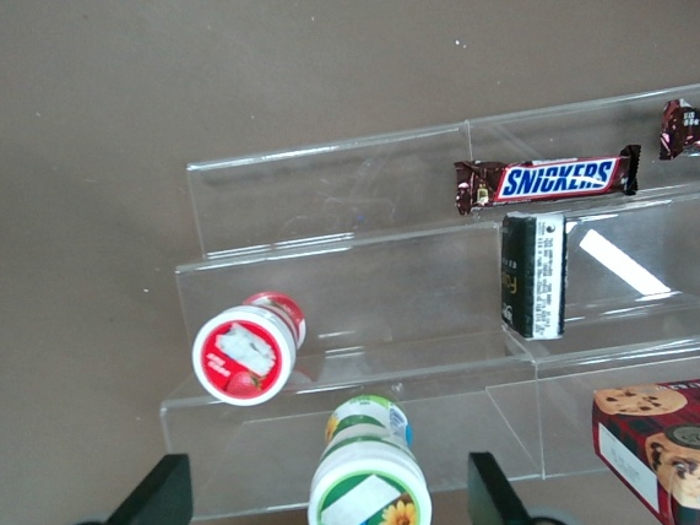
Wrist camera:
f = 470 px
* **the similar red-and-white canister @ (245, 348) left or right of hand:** Left
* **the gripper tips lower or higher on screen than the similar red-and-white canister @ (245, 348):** Lower
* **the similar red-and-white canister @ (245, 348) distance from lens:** 10 inches
